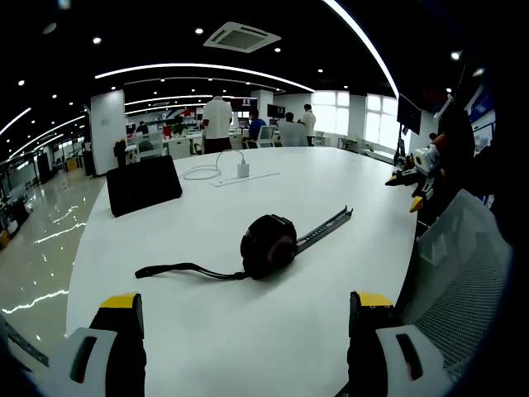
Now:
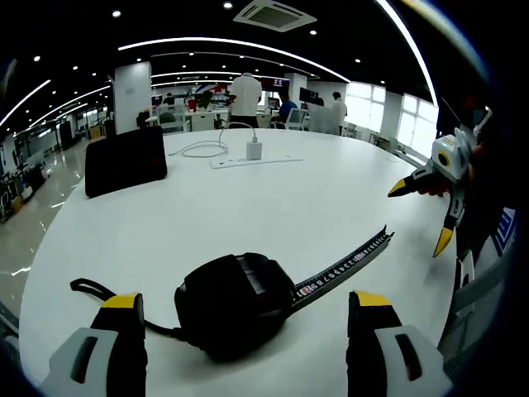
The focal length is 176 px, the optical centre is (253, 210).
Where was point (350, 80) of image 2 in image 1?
[315, 90]
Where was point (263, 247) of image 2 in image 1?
hidden
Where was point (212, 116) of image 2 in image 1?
[187, 141]
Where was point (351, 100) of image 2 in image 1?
[317, 109]
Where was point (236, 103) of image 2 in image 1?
[210, 127]
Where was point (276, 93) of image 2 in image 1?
[245, 113]
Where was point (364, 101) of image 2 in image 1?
[329, 108]
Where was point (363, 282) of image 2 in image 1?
[335, 238]
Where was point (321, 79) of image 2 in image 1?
[286, 93]
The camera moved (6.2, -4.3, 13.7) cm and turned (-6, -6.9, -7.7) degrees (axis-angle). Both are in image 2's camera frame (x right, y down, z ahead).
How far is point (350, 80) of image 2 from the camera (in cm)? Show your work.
Match in image 1: (315, 90)
Lens distortion: too large to triangulate
Depth by eye ≈ 426.3 cm
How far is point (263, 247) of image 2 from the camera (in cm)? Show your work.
Match in image 1: hidden, so can't triangulate
Depth by eye ≈ 22.5 cm
